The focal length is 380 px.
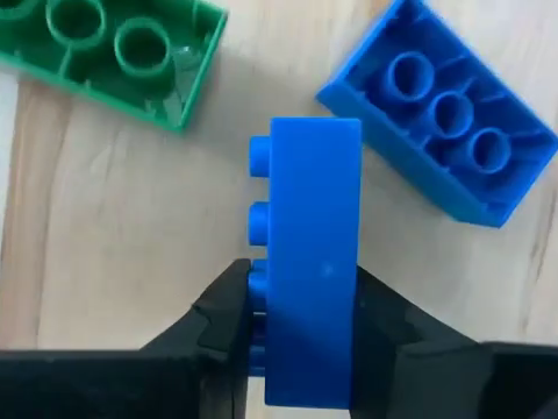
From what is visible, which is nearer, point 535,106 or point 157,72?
point 157,72

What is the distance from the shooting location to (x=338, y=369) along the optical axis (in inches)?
3.31

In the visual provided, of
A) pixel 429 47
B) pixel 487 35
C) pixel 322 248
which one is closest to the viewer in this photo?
pixel 322 248

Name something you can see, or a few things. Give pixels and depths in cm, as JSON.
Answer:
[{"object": "blue block", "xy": [314, 233], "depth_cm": 8.3}, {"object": "green block", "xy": [69, 52], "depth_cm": 8.4}]

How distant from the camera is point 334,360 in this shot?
0.084 meters

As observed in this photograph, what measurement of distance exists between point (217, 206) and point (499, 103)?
0.286 feet

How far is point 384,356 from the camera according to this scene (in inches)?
2.71

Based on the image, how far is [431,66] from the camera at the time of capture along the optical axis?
0.104m

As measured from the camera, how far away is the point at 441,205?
0.420 feet

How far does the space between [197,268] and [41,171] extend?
2.14 inches

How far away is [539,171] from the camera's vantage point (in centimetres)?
11.2

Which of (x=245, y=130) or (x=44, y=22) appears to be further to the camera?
(x=245, y=130)

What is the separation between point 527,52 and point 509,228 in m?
0.062

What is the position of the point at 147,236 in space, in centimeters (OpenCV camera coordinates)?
(-4.1, 0.8, 11.5)

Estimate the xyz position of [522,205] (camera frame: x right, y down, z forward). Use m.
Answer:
(0.088, -0.001, 0.141)

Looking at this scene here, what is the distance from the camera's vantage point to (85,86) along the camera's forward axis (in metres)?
0.086

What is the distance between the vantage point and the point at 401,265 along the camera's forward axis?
13.3cm

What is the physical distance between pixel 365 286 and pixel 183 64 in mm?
70
